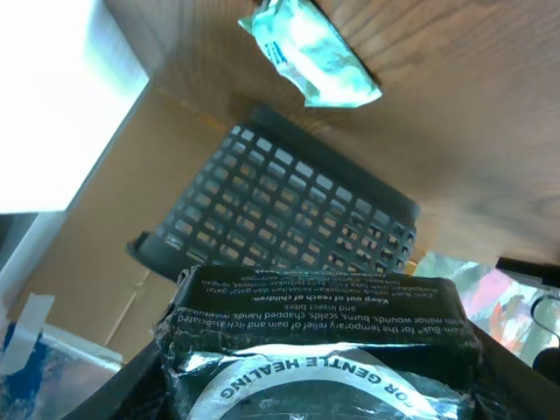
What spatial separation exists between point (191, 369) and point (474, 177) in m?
0.401

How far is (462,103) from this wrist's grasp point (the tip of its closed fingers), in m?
0.260

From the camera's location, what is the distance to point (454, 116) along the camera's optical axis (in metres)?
0.305

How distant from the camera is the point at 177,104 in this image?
2.959ft

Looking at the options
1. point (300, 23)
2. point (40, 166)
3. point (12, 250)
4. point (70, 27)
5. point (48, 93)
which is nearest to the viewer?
point (300, 23)

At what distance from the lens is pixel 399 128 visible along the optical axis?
38.6 centimetres

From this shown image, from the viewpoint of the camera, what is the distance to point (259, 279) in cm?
8.1

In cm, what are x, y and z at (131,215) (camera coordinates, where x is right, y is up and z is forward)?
(-33.8, -1.2, 88.3)

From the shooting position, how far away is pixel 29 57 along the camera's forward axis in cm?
48.7

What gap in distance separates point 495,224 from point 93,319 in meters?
0.816

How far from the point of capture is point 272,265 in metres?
0.550

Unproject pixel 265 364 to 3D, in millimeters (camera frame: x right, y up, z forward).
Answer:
(-2, -27, 67)

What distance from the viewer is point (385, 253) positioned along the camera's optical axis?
1.941ft

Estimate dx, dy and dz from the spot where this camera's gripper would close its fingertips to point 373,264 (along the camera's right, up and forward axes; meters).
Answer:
(0.142, -0.050, 0.491)

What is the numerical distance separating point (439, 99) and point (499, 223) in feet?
0.886

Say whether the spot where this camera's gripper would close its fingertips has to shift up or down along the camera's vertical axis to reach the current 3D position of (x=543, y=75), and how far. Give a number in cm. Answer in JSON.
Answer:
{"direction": "up", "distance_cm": 11.3}

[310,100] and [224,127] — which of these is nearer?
[310,100]

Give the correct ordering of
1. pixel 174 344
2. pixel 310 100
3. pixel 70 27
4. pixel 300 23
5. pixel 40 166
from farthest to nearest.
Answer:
pixel 40 166 > pixel 70 27 > pixel 310 100 > pixel 300 23 > pixel 174 344

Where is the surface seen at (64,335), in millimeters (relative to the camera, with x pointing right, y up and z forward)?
(-462, -270, 837)

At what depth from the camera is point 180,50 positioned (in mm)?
547

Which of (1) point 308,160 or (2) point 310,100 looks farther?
(1) point 308,160

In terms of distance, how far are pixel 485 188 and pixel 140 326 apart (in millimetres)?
772

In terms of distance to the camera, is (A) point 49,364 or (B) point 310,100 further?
(A) point 49,364

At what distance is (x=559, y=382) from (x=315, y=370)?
0.539 metres

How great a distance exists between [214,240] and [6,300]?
57.0 cm

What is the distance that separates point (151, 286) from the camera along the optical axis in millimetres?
880

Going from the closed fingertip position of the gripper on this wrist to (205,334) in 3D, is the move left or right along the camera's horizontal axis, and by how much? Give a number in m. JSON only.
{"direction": "left", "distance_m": 0.018}
